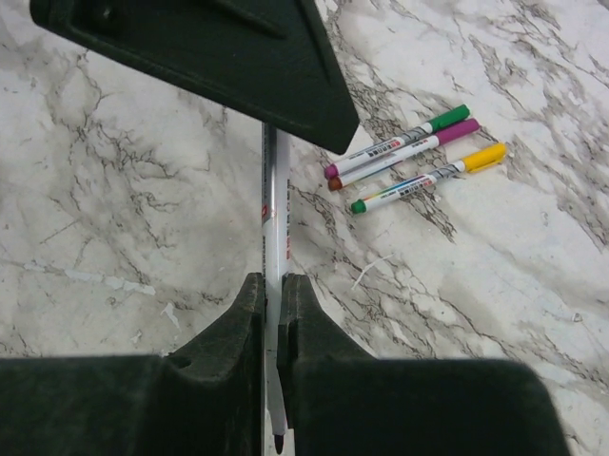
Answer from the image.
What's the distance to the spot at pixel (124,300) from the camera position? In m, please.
Looks like 0.270 metres.
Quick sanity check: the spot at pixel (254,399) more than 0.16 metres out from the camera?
Nope
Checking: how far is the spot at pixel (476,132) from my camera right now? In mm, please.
354 millimetres.
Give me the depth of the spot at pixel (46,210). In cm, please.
The depth is 28.9 centimetres.
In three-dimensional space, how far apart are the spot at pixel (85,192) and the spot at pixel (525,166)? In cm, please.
That's roughly 34.9 centimetres.
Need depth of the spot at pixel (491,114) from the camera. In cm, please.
About 36.4 centimetres from the camera.
